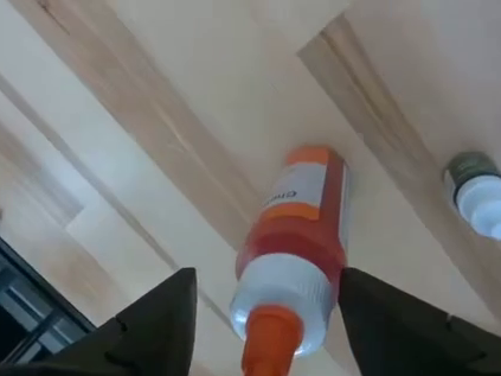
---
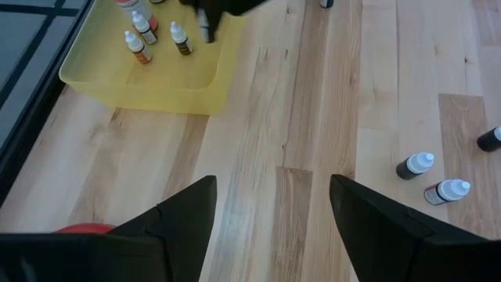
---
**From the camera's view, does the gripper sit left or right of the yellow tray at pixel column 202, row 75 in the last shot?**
right

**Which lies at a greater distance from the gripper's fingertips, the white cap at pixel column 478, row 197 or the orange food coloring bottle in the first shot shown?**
the white cap

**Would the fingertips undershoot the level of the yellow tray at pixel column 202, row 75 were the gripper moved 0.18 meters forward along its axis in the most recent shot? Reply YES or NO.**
YES

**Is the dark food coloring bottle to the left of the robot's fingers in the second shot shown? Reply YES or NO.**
YES

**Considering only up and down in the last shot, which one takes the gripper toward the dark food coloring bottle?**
up

